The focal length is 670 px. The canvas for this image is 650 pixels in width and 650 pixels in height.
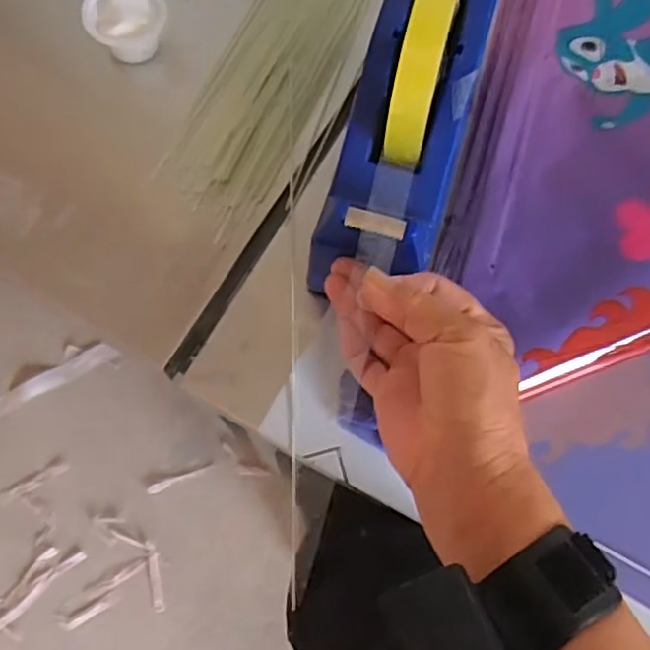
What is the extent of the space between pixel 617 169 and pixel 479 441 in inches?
9.73

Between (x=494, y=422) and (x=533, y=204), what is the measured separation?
197 millimetres

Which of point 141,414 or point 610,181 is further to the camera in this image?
point 141,414

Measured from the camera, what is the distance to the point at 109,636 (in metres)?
0.775

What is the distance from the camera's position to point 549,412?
41.7 centimetres

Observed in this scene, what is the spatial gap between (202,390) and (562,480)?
23.0 cm

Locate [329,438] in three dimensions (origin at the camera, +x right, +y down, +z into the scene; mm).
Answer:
(3, 70, 409)

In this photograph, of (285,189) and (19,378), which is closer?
(285,189)

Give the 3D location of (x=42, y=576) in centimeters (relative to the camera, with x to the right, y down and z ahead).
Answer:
(-33.8, 30.2, 79.3)

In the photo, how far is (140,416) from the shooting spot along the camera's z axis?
86.7 cm

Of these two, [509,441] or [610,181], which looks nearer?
[509,441]

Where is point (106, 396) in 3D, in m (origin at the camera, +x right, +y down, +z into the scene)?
(-0.283, 0.093, 0.868)

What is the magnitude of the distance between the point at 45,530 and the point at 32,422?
13.7 centimetres

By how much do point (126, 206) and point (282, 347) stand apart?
0.463 feet

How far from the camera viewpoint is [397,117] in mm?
360

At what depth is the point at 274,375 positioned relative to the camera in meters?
0.421

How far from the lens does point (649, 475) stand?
402mm

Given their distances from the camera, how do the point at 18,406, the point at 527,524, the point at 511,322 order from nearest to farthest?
1. the point at 527,524
2. the point at 511,322
3. the point at 18,406

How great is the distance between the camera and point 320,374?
0.420 m

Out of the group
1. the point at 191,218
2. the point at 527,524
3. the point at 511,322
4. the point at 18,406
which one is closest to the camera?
the point at 527,524

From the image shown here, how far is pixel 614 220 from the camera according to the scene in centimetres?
41.8

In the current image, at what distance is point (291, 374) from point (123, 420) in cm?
51.4

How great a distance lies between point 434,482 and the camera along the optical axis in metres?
0.289
